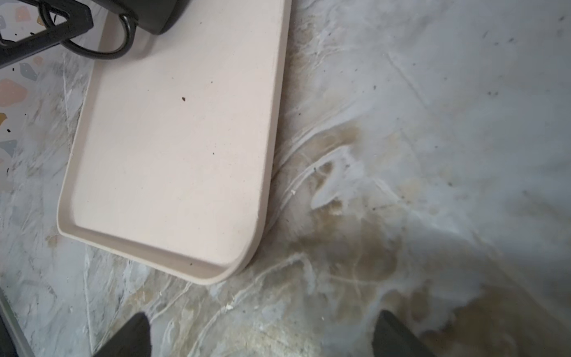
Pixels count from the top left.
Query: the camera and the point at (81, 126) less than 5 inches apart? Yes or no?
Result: no
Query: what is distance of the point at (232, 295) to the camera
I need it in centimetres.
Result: 14.5 centimetres
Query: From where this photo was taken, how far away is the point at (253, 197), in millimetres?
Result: 148 millimetres
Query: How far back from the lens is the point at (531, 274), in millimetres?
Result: 88 millimetres
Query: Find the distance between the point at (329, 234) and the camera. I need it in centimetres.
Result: 12.3 centimetres
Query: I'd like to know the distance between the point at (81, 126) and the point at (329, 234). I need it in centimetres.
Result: 31.4 centimetres
